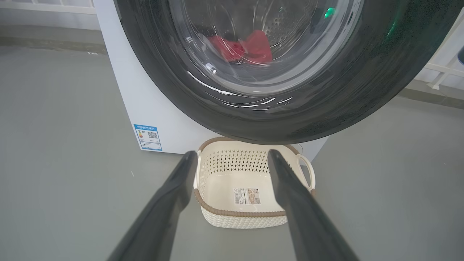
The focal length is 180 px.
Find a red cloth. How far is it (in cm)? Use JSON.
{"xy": [252, 51], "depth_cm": 45.0}
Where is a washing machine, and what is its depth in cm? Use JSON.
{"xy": [263, 71], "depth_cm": 43.0}
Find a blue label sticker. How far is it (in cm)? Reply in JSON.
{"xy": [145, 131], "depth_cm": 53.9}
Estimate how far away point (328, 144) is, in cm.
77.8
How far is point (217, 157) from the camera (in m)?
0.555
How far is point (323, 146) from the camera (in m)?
0.765
